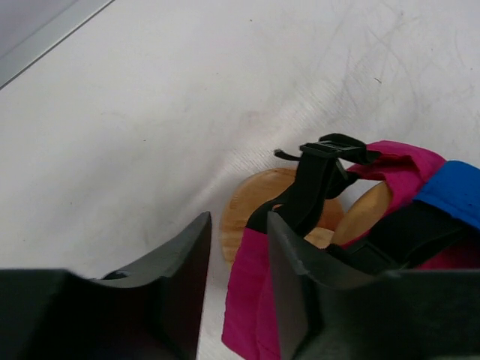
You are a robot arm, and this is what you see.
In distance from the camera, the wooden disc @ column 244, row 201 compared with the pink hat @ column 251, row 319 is farther.
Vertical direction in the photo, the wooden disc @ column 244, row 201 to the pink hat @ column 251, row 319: down.
